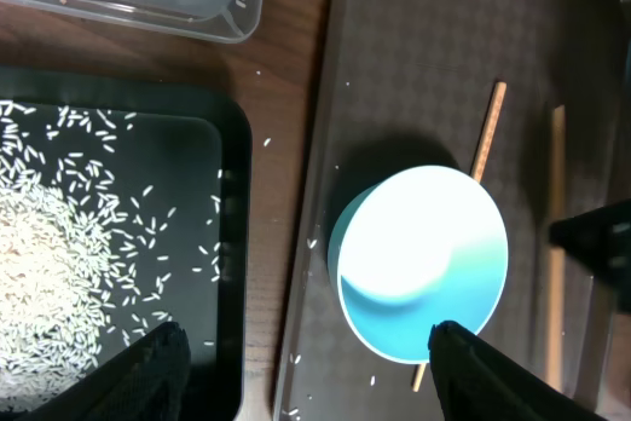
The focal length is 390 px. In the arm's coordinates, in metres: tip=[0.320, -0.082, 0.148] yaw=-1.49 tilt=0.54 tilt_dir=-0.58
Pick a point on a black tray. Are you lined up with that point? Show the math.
Black tray: at (189, 138)
Spot straight below the gripper: (218, 248)
Offset right in the image ~ -0.017 m
Offset up in the image ~ 0.066 m
Image right, in the arm's axes = (cos(yaw), sin(yaw)) = (cos(-1.49), sin(-1.49)) = (0.081, -0.997)
Image up, in the arm's axes = (-sin(yaw), cos(yaw)) = (0.997, 0.081)
Move = offset right * image right + offset up * image up = -0.017 * (0.081, -0.997) + 0.066 * (0.997, 0.081) = (0.064, 0.022) m
Goal = tip + move = (0.320, -0.082) + (0.064, 0.022) = (0.384, -0.060) m
Length of the move = sqrt(0.064**2 + 0.022**2) = 0.068 m
Lined up (within 0.02 m)? 0.068 >= 0.02, so no
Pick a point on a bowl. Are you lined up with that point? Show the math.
Bowl: at (417, 247)
Spot straight below the gripper: (218, 248)
Offset right in the image ~ 0.139 m
Offset up in the image ~ -0.003 m
Image right, in the arm's axes = (cos(yaw), sin(yaw)) = (cos(-1.49), sin(-1.49)) = (0.081, -0.997)
Image up, in the arm's axes = (-sin(yaw), cos(yaw)) = (0.997, 0.081)
Move = offset right * image right + offset up * image up = 0.139 * (0.081, -0.997) + (-0.003) * (0.997, 0.081) = (0.008, -0.139) m
Goal = tip + move = (0.320, -0.082) + (0.008, -0.139) = (0.328, -0.221) m
Length of the move = sqrt(0.008**2 + (-0.139)**2) = 0.139 m
Lined up (within 0.02 m)? 0.139 >= 0.02, so no
